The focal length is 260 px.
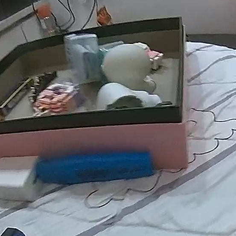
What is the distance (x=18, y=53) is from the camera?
433 millimetres

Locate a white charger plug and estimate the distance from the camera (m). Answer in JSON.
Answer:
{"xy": [12, 183], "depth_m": 0.212}

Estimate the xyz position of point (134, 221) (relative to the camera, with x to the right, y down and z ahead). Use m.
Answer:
(0.011, 0.073, 0.176)

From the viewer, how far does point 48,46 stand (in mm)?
426

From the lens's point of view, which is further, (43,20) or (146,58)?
(43,20)

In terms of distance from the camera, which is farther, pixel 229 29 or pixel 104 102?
pixel 229 29

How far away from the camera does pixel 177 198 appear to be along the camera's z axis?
7.19 inches

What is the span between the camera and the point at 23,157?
23.8 centimetres

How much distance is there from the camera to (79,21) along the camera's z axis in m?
1.46

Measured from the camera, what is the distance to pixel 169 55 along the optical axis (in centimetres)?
37.7

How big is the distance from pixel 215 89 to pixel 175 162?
0.408 ft

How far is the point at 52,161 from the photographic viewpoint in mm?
224

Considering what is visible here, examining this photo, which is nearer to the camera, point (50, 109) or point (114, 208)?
point (114, 208)

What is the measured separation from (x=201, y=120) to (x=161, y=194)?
0.311 ft

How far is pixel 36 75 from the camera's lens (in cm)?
43.7

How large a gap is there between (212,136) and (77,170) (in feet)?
0.40

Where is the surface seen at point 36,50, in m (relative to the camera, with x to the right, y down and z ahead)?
(-0.141, -0.120, 0.434)

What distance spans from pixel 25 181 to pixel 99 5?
1344 mm

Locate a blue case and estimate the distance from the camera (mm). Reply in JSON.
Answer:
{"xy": [93, 168], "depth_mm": 208}
